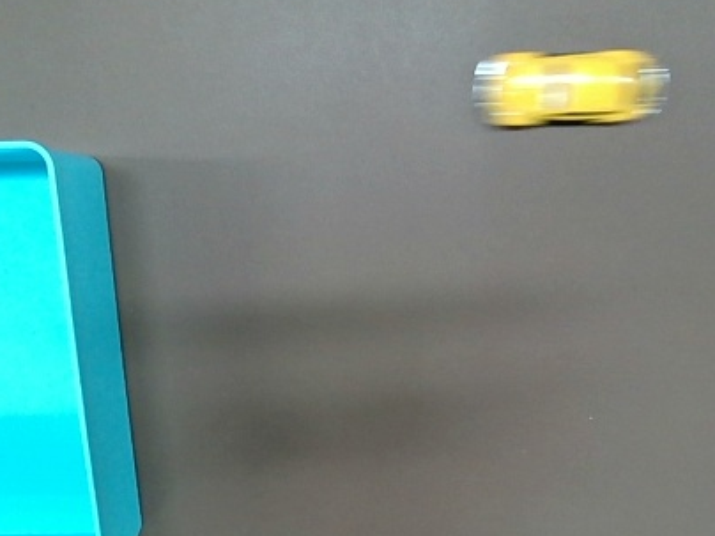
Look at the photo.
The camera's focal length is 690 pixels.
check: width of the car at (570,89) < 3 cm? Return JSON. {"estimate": false}
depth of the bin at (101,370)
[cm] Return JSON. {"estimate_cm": 46.0}
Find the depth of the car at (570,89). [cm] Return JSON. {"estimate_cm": 47.1}
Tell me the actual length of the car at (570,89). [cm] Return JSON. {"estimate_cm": 13.4}
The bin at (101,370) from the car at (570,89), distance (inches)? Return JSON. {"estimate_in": 14.7}
